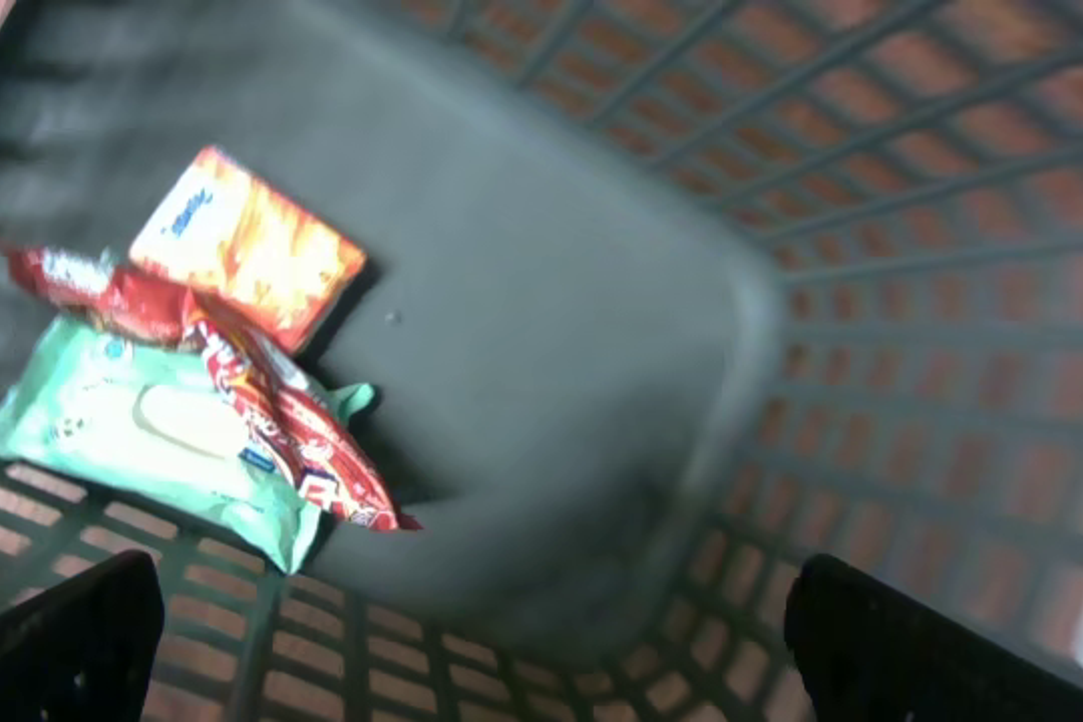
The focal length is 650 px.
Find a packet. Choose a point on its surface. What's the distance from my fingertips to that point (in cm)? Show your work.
Where the fingertips would meet: at (463, 592), depth ≈ 9.5 cm
Packet: at (231, 239), depth ≈ 25.0 cm
Ahead = object depth − fingertip depth = 25.0 − 9.5 = 15.5 cm
Right of the fingertips ≈ -9.1 cm
Down from the fingertips ≈ -8.1 cm
Distance = √(ahead² + right² + down²) = √(15.5² + (-9.1)² + (-8.1)²) = 19.7 cm
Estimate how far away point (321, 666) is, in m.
0.22
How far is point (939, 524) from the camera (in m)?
0.22
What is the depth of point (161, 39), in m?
0.27
